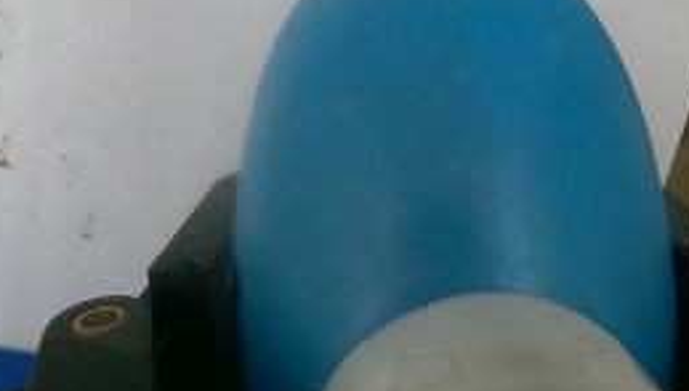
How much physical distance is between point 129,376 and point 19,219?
202 mm

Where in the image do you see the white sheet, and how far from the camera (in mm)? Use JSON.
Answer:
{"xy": [54, 51], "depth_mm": 216}

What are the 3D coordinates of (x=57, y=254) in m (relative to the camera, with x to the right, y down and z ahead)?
(-0.115, 0.023, 0.239)

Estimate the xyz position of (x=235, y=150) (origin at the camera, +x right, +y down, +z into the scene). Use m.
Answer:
(-0.042, -0.018, 0.225)

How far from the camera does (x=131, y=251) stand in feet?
0.779

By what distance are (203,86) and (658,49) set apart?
0.172 meters

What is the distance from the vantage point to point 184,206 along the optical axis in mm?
231

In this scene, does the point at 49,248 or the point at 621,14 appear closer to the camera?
the point at 621,14

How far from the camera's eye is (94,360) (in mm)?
65

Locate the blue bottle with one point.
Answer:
(450, 147)

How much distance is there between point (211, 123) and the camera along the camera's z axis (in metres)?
0.222

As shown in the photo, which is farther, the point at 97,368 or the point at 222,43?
the point at 222,43

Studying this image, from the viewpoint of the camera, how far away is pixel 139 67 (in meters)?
0.217

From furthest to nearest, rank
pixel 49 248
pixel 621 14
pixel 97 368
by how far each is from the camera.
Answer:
pixel 49 248
pixel 621 14
pixel 97 368

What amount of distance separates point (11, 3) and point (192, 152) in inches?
3.25

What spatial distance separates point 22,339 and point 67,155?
83 millimetres

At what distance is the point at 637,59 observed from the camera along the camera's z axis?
0.211 meters

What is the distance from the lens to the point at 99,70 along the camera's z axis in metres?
0.217

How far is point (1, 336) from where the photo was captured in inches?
9.82
